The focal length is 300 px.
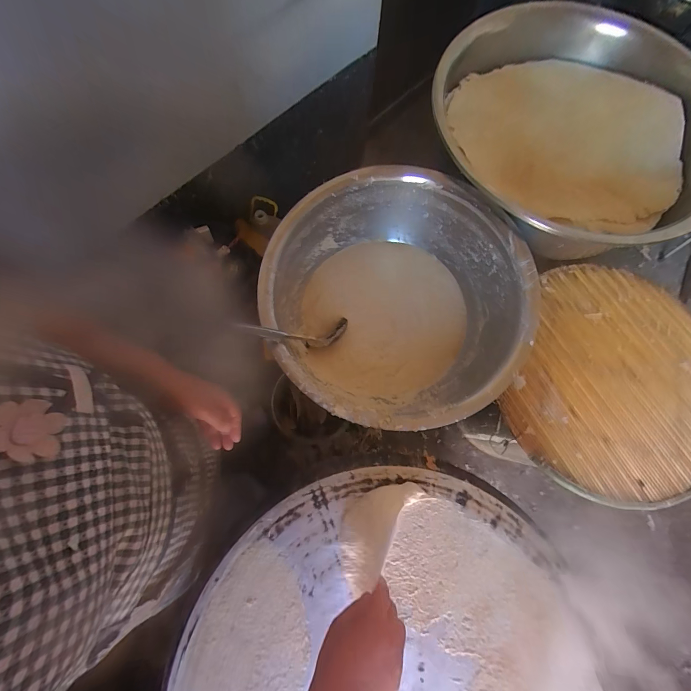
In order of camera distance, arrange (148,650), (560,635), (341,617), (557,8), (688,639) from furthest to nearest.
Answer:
(688,639) > (148,650) > (557,8) > (560,635) > (341,617)

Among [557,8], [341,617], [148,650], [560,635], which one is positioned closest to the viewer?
[341,617]

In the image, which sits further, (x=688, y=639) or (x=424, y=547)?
(x=688, y=639)

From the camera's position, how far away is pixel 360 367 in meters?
0.720

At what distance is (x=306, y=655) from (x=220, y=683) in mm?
124

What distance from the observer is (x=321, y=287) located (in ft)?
2.608

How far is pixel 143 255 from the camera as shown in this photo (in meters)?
0.915

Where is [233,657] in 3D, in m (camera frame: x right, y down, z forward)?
(-0.157, 0.437, 0.420)

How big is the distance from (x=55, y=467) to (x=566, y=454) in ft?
2.834

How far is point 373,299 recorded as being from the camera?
814mm

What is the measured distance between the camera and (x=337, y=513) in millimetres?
473

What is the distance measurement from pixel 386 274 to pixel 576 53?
70.1 centimetres

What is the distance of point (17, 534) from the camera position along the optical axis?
170 mm

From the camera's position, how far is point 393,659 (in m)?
0.302

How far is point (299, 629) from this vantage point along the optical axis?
0.427 m

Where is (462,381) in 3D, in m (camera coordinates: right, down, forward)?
(0.260, 0.080, 0.674)

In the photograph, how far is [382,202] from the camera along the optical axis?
2.385 ft

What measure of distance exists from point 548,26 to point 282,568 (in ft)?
4.110

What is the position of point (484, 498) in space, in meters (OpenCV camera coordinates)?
(0.228, 0.251, 0.495)

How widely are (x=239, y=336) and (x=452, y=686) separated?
86.3cm

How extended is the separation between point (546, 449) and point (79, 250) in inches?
54.32

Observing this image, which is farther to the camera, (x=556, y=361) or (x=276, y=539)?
(x=556, y=361)

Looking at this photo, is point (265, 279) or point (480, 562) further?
point (265, 279)
